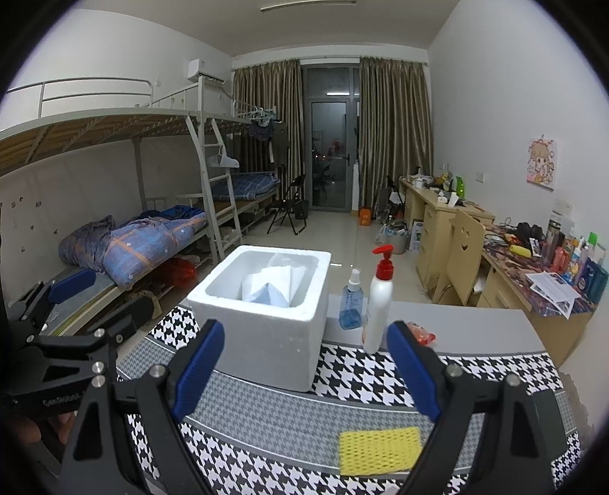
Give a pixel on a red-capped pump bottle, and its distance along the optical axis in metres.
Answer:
(377, 301), 0.343 metres

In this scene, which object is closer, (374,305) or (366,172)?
(374,305)

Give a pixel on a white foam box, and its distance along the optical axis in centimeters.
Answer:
(266,324), 26.1 centimeters

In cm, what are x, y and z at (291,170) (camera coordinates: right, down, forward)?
(-22.9, -146.1, 363.7)

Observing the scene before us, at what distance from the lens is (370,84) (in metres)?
2.766

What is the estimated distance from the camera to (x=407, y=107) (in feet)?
9.166

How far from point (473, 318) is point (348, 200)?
363.2 cm

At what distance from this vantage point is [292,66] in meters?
2.840

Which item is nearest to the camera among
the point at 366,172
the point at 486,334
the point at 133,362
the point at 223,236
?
the point at 133,362

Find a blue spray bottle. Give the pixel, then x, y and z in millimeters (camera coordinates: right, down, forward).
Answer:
(352, 305), at (88, 87, 428)

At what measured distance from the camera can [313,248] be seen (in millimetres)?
2626

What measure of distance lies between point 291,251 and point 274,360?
19.0 cm

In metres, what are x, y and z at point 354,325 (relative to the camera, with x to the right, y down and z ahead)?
(0.100, 0.133, 0.450)

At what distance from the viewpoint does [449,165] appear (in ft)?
7.842

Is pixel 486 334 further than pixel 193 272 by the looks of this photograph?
No

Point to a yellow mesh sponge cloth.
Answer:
(380, 449)

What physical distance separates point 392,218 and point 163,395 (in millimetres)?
3077

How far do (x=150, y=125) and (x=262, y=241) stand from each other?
73.27 inches

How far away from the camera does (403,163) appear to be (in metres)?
3.203

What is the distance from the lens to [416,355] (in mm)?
84

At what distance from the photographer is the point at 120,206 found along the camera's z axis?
1793 millimetres
